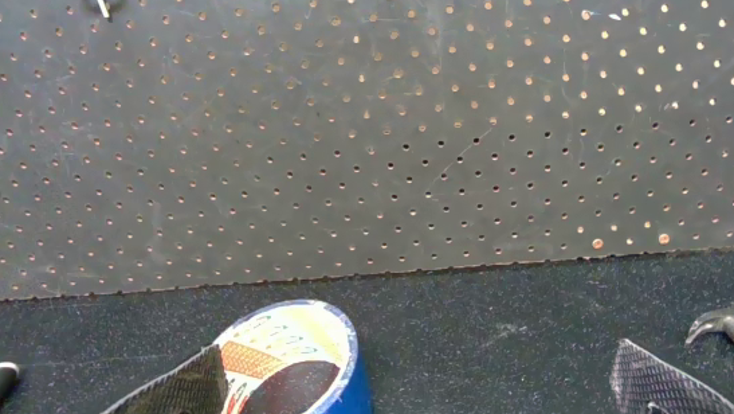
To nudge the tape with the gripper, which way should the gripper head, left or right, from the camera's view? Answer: left
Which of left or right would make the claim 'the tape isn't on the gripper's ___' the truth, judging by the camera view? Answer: right
